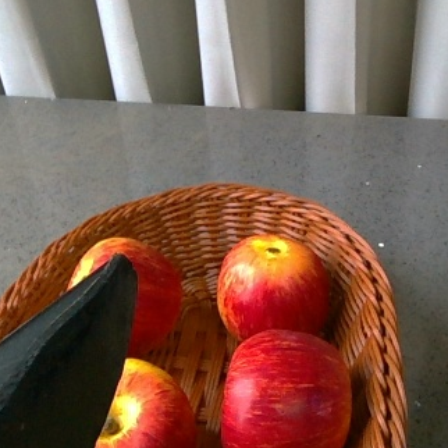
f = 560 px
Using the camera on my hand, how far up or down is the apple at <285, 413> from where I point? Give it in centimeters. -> Down: 15.7 centimetres
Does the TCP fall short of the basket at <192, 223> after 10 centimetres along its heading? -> Yes
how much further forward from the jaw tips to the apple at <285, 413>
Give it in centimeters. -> 8.2 centimetres
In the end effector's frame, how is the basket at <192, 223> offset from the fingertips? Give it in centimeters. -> Left: 9.6 centimetres / down: 18.9 centimetres / forward: 27.0 centimetres
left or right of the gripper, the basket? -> Left
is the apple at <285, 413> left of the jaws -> Yes
